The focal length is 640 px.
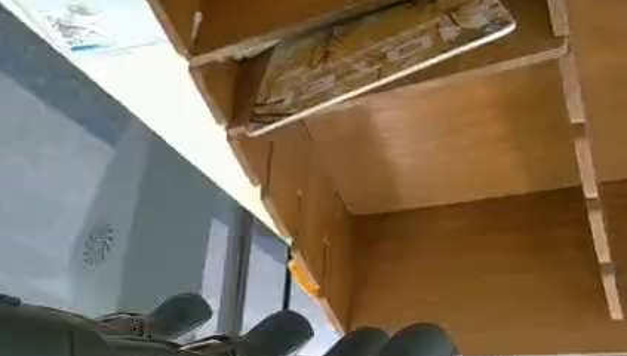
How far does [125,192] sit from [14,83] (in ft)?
1.83

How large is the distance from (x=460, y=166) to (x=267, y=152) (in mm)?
74

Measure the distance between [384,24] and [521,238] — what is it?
0.12 m

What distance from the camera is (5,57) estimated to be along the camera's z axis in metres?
1.41

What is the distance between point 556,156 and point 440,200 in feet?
0.15

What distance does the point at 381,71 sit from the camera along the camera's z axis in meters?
0.12

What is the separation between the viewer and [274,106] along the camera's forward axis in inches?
5.09

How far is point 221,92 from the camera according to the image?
0.19 meters

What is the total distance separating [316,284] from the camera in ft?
0.76

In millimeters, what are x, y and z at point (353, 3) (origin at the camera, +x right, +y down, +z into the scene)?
(9, -42, 157)

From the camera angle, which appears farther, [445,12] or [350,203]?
[350,203]

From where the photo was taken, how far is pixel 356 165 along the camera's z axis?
0.25m

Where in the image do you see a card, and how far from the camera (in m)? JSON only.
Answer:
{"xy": [377, 48], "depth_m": 0.132}

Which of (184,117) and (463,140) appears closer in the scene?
(463,140)

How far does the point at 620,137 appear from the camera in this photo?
22.1cm

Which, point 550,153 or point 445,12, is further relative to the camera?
point 550,153

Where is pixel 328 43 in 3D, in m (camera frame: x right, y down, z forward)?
(0.003, -0.031, 0.151)

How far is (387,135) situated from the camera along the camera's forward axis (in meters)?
0.24
